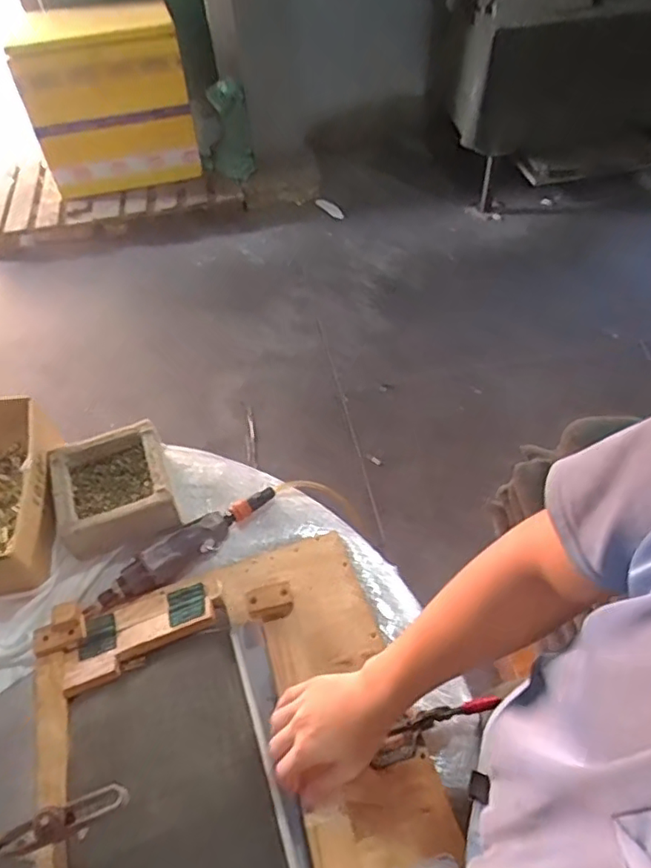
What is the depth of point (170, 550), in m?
0.816
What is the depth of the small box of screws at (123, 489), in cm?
88.7
